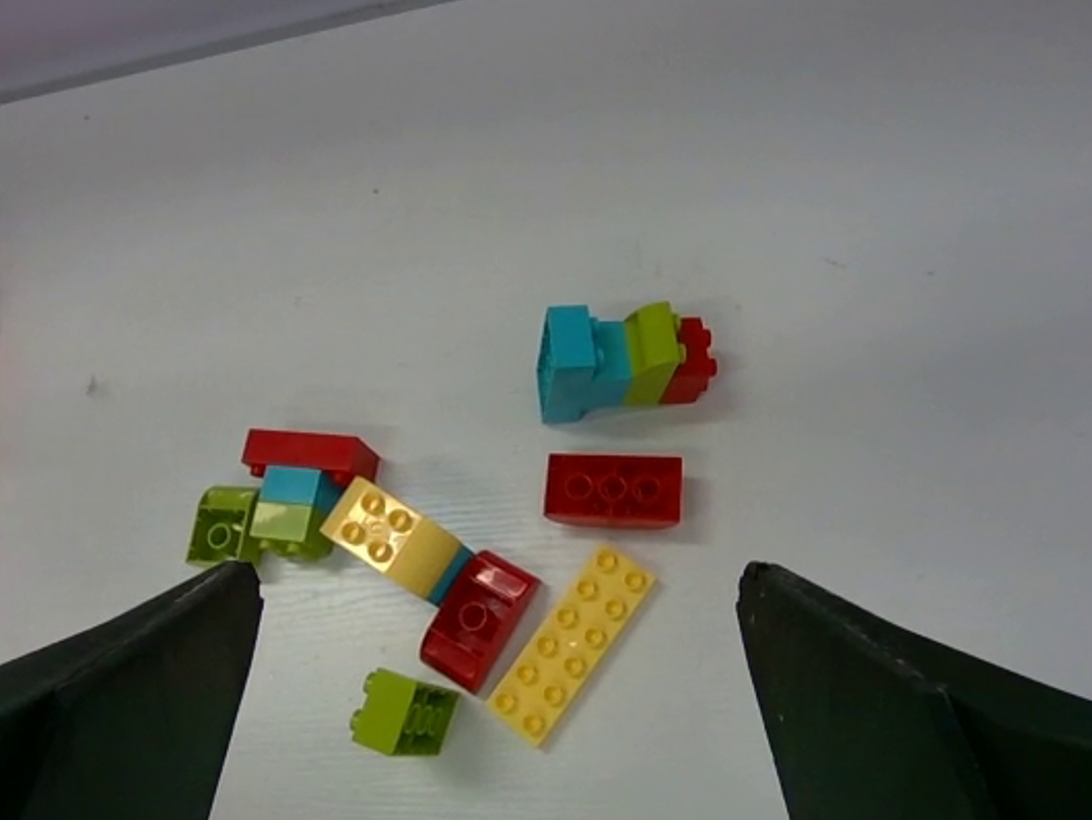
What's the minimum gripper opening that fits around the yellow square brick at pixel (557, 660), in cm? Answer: 3.0 centimetres, roughly.
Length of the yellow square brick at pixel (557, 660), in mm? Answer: My estimate is 93 millimetres.
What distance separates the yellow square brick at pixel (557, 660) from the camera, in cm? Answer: It's 37.1 centimetres away.
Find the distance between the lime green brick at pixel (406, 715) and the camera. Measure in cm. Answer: The lime green brick at pixel (406, 715) sits about 33.0 centimetres away.
